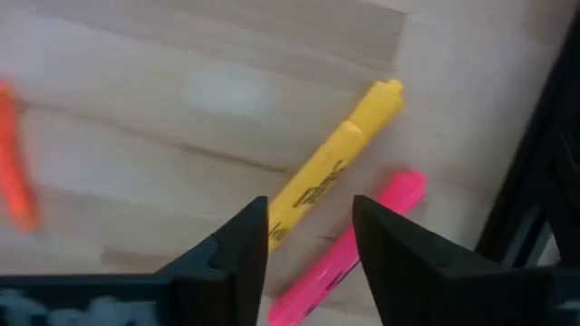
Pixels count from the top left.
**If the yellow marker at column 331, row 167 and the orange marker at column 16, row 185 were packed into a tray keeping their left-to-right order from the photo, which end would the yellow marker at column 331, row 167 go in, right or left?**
right

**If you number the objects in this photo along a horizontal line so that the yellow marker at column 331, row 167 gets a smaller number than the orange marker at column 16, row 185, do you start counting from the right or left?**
right

